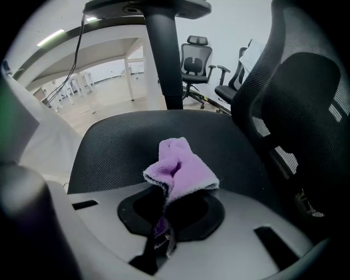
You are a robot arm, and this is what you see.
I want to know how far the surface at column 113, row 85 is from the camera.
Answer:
203.4 cm
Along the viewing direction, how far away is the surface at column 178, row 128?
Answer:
16.9 cm
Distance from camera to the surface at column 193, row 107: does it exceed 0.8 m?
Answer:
yes
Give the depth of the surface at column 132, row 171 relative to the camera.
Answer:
10.9 cm
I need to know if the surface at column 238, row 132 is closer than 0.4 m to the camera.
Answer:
yes
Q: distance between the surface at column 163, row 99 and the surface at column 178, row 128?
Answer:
137.3 cm
